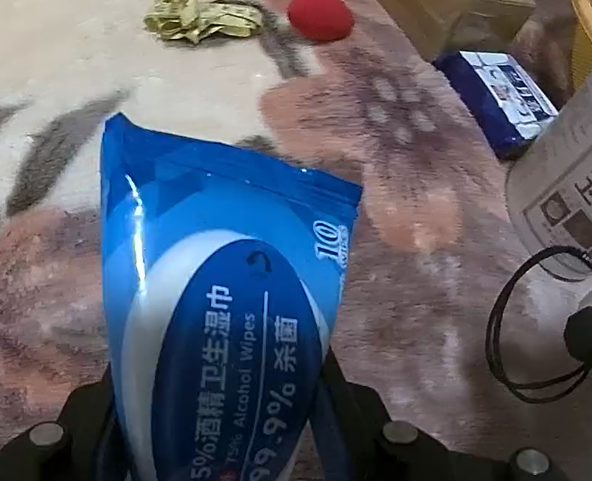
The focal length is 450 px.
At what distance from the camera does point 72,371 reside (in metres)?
0.21

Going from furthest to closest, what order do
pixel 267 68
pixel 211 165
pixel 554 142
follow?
pixel 267 68
pixel 554 142
pixel 211 165

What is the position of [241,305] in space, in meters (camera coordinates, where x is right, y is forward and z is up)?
(-0.011, 0.092, -0.013)

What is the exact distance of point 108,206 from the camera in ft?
0.28

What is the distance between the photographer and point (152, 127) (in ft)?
0.86

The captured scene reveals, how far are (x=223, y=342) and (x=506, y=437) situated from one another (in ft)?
0.66

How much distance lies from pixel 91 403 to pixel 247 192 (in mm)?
57

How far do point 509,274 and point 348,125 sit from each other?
13.8 cm

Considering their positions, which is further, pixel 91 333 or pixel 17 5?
pixel 17 5

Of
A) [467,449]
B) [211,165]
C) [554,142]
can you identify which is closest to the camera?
[211,165]

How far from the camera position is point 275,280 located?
9.8 centimetres

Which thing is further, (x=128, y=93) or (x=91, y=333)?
(x=128, y=93)

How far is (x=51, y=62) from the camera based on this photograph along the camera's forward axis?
26.2 centimetres

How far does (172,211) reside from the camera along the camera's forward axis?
3.53 inches

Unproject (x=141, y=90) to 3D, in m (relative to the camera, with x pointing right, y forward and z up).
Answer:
(-0.098, 0.271, 0.098)

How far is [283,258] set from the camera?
101mm

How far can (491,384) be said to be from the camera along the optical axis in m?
0.23

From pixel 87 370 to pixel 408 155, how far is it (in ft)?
0.75

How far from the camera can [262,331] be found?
0.09 metres

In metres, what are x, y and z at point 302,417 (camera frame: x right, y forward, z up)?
(0.002, 0.097, -0.040)

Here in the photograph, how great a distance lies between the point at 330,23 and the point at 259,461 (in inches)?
11.26

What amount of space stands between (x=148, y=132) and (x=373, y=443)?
8.0cm

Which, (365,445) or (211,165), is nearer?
(365,445)
